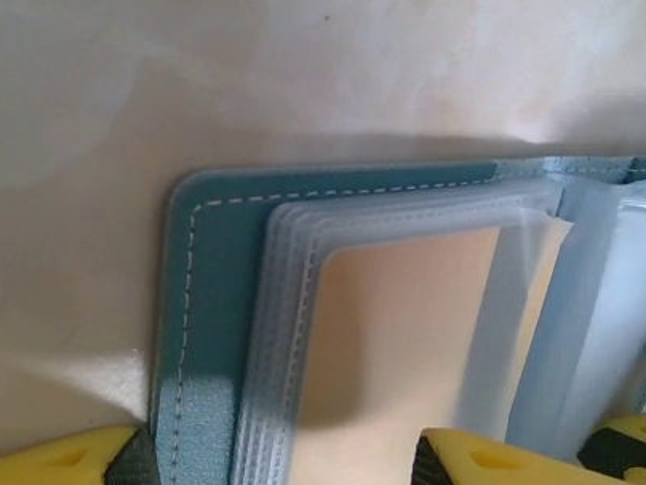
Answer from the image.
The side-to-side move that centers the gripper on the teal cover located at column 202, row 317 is 1.0 cm left.
